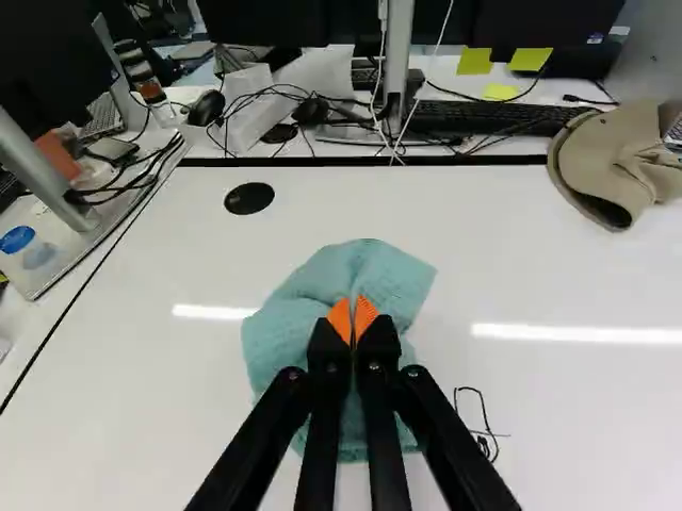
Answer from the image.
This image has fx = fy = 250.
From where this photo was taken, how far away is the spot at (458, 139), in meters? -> 0.501
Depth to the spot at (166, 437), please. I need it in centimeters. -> 23.2
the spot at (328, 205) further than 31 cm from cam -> Yes
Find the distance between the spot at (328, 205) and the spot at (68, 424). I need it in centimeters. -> 39.4
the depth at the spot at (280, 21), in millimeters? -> 446
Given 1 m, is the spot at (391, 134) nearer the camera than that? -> Yes
